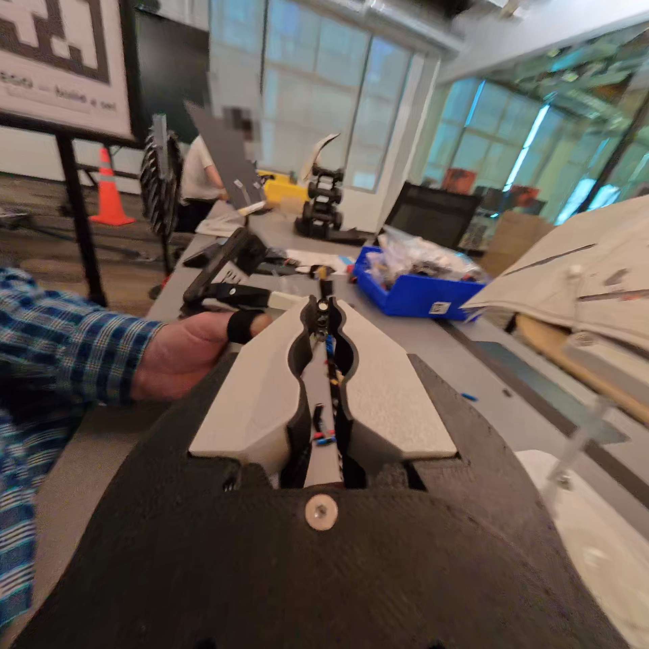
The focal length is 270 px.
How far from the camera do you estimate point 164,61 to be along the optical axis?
2.64 metres

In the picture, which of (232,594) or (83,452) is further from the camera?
(83,452)

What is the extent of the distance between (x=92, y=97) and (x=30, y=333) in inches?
19.39

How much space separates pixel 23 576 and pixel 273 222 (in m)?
1.37

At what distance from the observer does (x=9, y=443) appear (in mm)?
177

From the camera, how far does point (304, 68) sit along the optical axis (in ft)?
13.26

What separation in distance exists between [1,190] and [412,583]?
505.1cm

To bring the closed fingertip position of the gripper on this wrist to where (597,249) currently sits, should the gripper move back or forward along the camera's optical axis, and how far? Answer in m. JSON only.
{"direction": "forward", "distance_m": 0.109}

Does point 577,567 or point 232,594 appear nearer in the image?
point 232,594

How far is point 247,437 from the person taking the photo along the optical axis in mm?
66

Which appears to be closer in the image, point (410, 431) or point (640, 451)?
point (410, 431)

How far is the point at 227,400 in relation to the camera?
0.248ft

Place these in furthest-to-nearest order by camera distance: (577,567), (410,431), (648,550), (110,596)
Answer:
1. (648,550)
2. (577,567)
3. (410,431)
4. (110,596)

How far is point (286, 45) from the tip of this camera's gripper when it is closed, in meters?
5.45

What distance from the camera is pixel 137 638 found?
37mm

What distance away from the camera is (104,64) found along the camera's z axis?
46.9cm

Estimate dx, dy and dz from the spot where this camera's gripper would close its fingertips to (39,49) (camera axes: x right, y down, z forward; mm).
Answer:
(-424, -394, 252)

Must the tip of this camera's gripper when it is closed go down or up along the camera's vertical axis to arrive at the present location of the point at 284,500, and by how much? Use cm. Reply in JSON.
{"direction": "down", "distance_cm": 4.8}

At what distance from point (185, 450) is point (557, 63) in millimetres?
5704

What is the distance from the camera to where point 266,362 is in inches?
3.48

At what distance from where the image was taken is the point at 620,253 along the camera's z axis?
0.24 m

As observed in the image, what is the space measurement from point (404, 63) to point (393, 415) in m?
6.03

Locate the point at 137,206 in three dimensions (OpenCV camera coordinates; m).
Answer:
(-2.559, -1.608, 3.718)

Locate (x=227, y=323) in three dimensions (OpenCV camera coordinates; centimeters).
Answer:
(-8.5, -0.1, 23.9)

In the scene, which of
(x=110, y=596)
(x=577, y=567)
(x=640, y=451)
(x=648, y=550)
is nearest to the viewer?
(x=110, y=596)

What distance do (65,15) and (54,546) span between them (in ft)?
2.26

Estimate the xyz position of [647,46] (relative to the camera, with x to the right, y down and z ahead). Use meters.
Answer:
(3.448, -2.972, 2.907)
